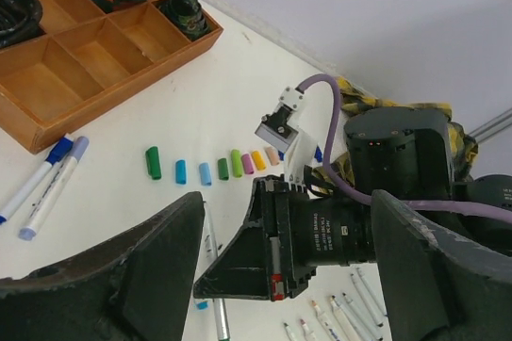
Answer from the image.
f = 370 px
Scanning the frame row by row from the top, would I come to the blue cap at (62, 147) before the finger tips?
yes
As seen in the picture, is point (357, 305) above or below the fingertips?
below
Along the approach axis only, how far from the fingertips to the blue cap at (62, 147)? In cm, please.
approx. 16.4 centimetres
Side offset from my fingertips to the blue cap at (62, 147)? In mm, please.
232 millimetres left
